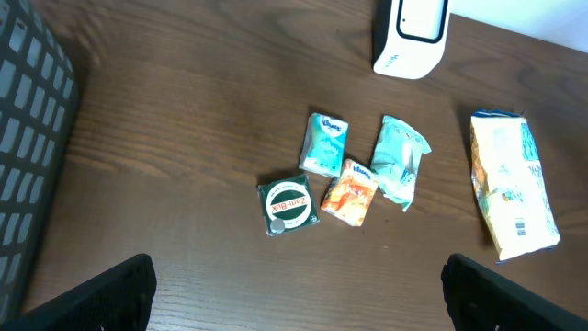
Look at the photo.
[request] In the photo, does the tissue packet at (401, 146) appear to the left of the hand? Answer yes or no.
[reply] no
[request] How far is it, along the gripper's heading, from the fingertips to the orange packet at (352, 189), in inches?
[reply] 10.0 in
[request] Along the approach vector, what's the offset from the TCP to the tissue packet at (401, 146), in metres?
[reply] 0.301 m
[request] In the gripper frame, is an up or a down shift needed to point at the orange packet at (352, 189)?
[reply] down
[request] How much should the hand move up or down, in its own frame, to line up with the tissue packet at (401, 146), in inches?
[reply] down 3.2 in
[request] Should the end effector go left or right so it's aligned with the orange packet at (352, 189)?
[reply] right
